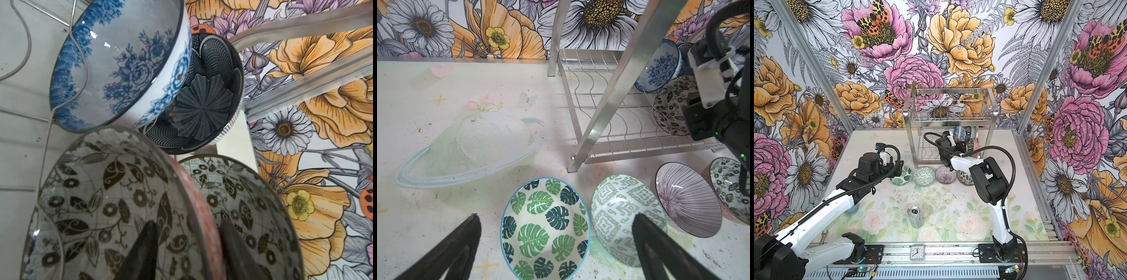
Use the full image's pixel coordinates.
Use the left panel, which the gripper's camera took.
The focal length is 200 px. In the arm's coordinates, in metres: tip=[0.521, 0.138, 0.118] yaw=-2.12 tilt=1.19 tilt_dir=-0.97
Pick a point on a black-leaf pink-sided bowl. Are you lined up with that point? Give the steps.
Black-leaf pink-sided bowl: pixel (108, 206)
Spot straight below the gripper: (119, 237)
Error right in the image ≈ -0.010 m
Error up in the image ≈ 0.016 m
Image right, in the arm's axes = (cos(yaw), sin(yaw)) = (cos(-2.12), sin(-2.12)) = (-0.522, -0.853)
Image up, in the arm's axes = (-sin(yaw), cos(yaw)) = (0.853, -0.522)
Move = error right × image right + error up × image up = -0.010 × (-0.522, -0.853) + 0.016 × (0.853, -0.522) = (0.019, 0.000) m
New position = tip + move = (0.521, 0.138) + (0.019, 0.000) = (0.540, 0.138) m
Length of the move = √(0.019² + 0.000²) = 0.019 m
Lined up (within 0.02 m)? 0.019 < 0.02, so yes
